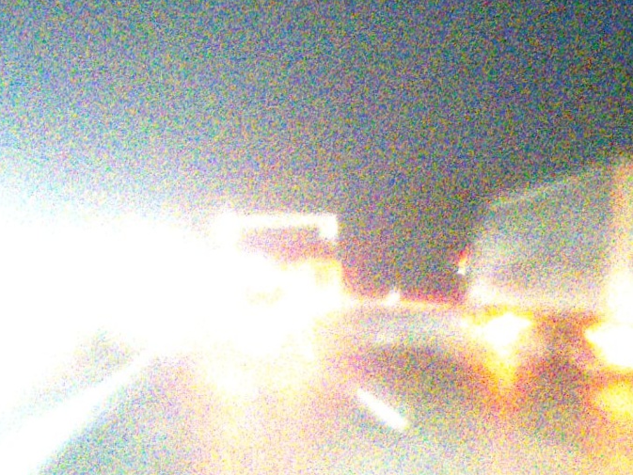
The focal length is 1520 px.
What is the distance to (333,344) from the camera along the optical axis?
30.8m

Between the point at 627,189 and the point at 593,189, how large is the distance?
1.96 feet

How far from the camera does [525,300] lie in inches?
1410

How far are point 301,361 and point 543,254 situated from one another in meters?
6.23

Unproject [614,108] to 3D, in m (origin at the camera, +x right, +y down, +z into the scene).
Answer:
(5.20, -2.14, 26.77)

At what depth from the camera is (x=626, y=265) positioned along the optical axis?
26734mm

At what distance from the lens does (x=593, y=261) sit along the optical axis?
2688 centimetres

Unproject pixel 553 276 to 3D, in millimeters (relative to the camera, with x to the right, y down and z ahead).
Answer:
(4169, 653, 26921)

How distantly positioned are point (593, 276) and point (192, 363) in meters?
8.61

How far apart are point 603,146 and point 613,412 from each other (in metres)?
4.45

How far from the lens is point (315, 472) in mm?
12839

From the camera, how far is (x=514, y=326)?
37385 millimetres

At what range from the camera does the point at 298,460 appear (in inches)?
541

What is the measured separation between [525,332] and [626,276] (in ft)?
35.5

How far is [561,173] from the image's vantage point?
26934 millimetres

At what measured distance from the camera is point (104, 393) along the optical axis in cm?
2233

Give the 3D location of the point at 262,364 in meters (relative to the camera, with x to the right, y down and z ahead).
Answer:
(-1.09, 2.46, 30.80)
